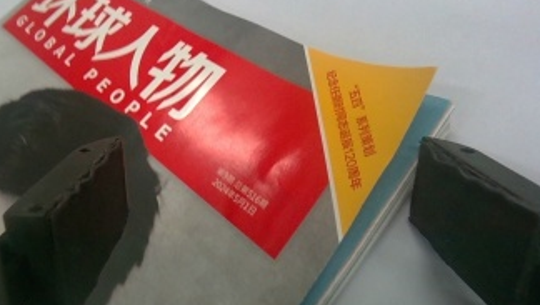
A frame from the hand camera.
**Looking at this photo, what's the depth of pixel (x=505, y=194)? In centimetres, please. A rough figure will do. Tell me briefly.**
7 cm from the camera.

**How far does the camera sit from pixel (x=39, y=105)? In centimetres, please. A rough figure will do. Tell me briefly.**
I'd say 15 cm.

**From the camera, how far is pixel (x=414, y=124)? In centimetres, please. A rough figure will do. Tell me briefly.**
Depth: 11 cm.

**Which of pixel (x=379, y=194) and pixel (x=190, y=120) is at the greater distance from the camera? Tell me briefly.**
It would be pixel (x=190, y=120).

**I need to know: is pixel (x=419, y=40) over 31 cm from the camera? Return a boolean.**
False

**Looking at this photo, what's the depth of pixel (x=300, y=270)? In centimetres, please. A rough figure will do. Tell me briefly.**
Close to 10 cm.

